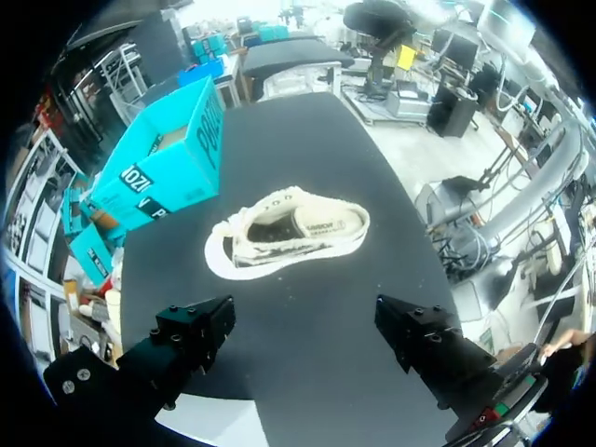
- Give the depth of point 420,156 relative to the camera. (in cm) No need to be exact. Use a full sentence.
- The distance from the camera to point 420,156 is 142 cm.
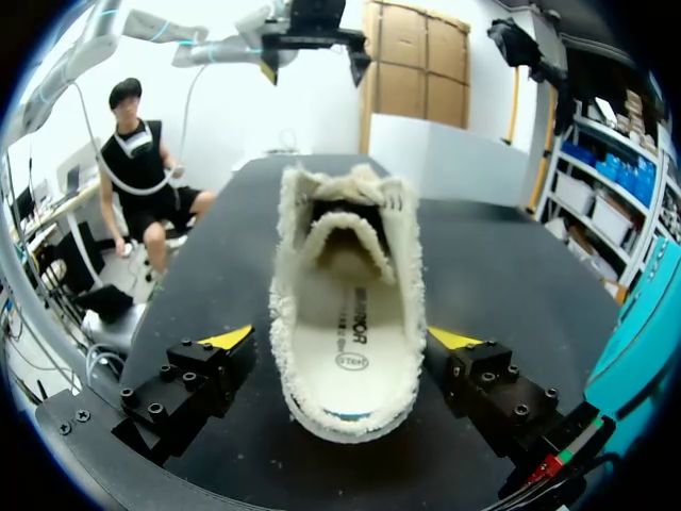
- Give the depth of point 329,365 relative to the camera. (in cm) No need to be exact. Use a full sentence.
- The distance from the camera to point 329,365 is 10 cm.
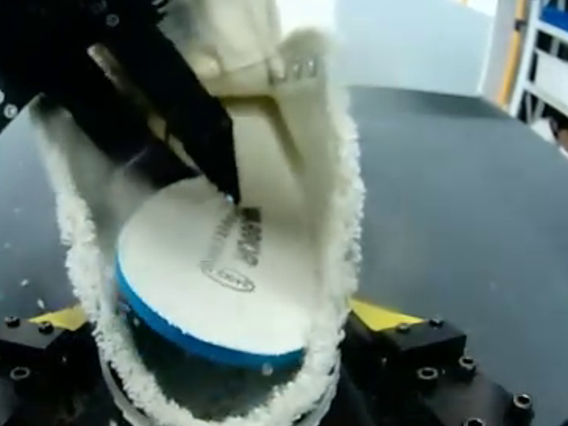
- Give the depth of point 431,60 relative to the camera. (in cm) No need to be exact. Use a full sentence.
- The distance from the camera to point 431,60 is 39 cm.
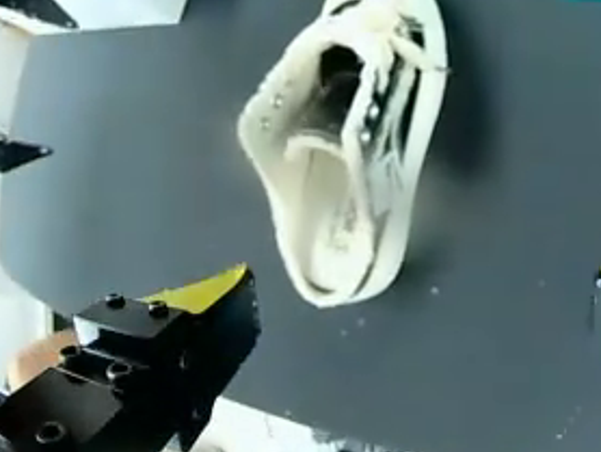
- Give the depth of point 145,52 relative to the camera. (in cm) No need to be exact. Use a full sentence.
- The distance from the camera to point 145,52 is 49 cm.
